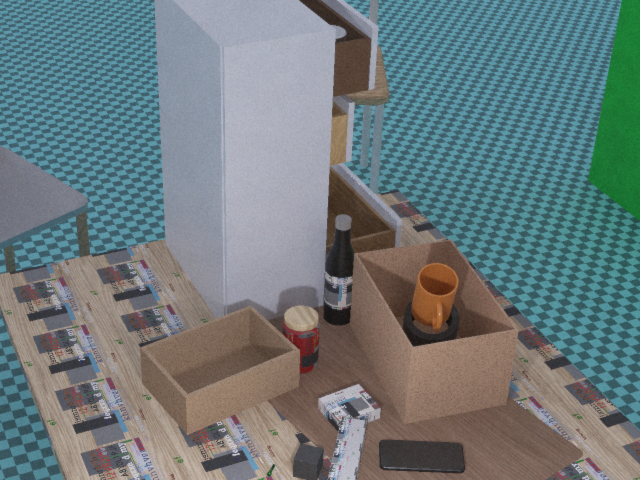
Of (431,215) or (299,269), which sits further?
(431,215)

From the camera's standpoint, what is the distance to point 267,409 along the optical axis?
204.2 centimetres

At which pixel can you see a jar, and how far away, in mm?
[303,334], 2071 mm

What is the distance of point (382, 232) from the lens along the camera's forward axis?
7.637 ft

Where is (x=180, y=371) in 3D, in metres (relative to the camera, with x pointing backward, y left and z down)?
(-2.116, 0.259, 0.244)

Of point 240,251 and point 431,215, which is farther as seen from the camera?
point 431,215

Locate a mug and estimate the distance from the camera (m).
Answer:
(432, 304), 2.050 m

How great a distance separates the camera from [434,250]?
2218 millimetres

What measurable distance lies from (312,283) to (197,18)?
0.580 m

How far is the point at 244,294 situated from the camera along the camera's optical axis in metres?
2.201

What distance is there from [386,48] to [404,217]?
2.428m

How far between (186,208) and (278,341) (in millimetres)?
367

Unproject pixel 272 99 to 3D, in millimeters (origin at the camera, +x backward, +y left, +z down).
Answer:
(-2001, 83, -247)

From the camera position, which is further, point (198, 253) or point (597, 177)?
point (597, 177)

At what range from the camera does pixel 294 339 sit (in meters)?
2.079

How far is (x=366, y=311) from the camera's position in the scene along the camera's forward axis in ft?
7.031

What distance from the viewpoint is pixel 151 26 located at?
197.58 inches

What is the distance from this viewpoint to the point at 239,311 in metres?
2.143

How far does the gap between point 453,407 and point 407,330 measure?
17.1 centimetres
